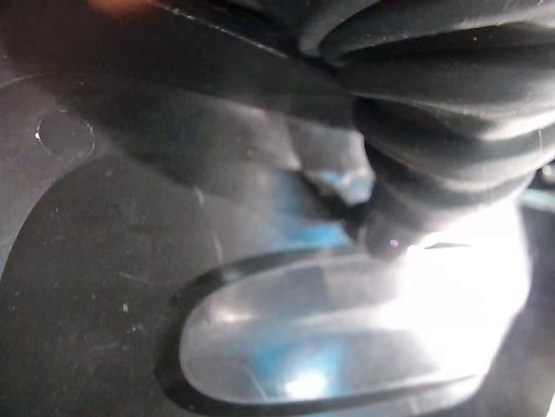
Q: How far is the spot at pixel (367,321) from me, looking through this camera? Give it in inches.
A: 5.0 in
Q: What's the distance from my viewpoint to the spot at pixel (86,166)? Give it in inches.
A: 3.3 in
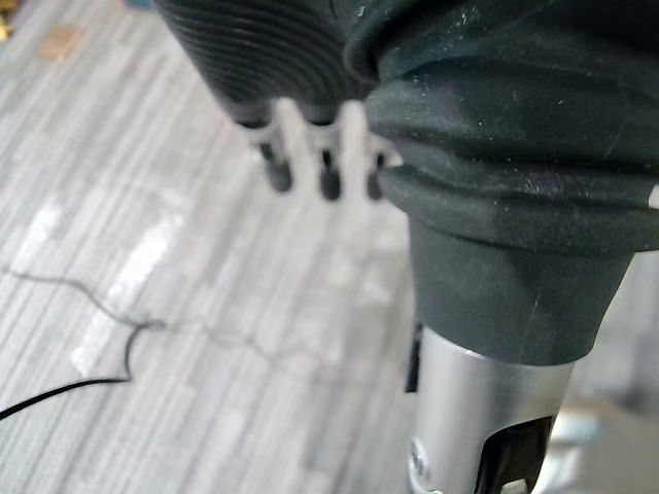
Q: How far is the spot at pixel (245,459) from me, looking through this camera? Give it in inches.
A: 19.5 in
Q: What's the distance from my viewpoint to the spot at pixel (126,230)? Give it in inches.
A: 25.5 in
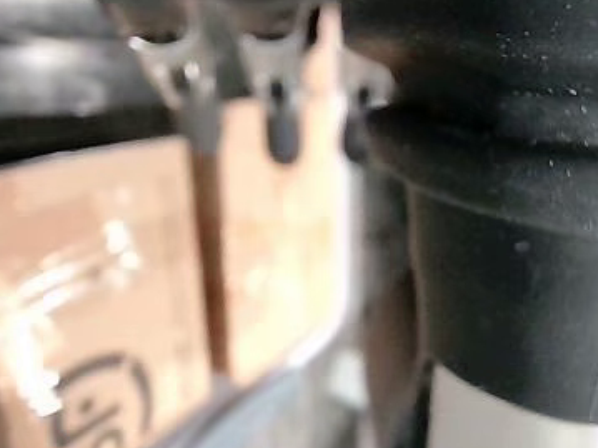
Q: How far is the spot at pixel (487,230) from me, looking through this camera? Give it in inches.
A: 2.9 in
Q: What's the distance from my viewpoint to the spot at pixel (510,247)? Give it in inches.
A: 2.9 in
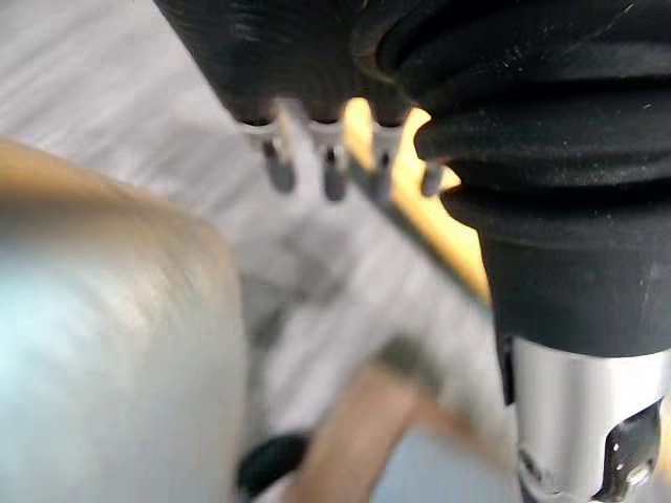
Q: How far is the spot at pixel (330,53) from me, looking through this camera? Give it in inches.
A: 3.1 in
Q: What's the distance from my viewpoint to the spot at pixel (571,249)? Give it in inches.
A: 2.7 in
